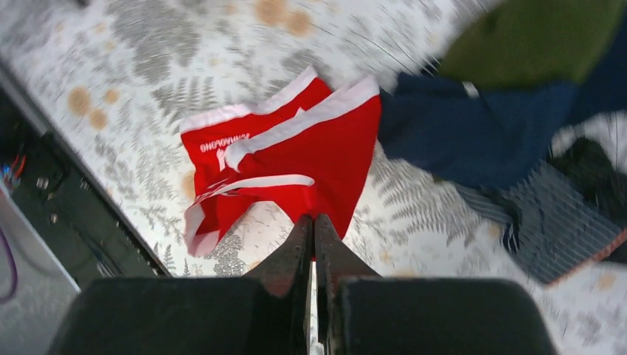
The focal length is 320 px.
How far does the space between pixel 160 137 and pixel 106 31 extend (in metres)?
0.165

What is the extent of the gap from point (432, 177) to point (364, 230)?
0.098 m

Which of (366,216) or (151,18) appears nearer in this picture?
(366,216)

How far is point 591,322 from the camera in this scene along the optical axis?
33.1 centimetres

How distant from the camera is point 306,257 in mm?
91

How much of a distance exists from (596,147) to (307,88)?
297 mm

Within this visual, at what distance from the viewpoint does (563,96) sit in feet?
0.858

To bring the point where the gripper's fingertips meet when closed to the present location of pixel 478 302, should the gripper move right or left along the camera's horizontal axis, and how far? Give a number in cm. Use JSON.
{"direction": "right", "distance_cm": 1.7}

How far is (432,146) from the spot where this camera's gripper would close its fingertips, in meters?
0.202

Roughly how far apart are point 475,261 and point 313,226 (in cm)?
29.4

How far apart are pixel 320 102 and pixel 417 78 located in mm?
100

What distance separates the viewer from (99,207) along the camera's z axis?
453 millimetres

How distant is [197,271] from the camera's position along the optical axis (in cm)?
42.8

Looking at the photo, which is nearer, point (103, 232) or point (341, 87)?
point (341, 87)

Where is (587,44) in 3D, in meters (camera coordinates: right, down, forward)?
(0.213, -0.107, 0.249)

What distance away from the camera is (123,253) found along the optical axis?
17.69 inches

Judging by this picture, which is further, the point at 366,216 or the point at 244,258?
the point at 244,258

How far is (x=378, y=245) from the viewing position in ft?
1.223

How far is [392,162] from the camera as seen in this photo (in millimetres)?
362

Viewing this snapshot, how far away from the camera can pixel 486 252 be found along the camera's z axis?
348 millimetres

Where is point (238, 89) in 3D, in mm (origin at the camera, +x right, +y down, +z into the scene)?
(-97, -113, 395)

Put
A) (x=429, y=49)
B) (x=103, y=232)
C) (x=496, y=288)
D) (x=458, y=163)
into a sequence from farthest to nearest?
(x=103, y=232)
(x=429, y=49)
(x=458, y=163)
(x=496, y=288)

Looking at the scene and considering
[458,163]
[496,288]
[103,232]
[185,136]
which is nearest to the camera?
[496,288]

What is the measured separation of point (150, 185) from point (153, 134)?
0.068 metres

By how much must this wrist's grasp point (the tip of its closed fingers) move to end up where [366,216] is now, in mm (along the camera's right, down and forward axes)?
(59, 23, 224)

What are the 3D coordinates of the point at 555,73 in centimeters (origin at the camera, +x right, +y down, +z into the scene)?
(19.6, -8.8, 25.9)

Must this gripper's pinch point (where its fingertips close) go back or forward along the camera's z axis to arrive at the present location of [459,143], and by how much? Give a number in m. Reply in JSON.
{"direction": "forward", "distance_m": 0.151}
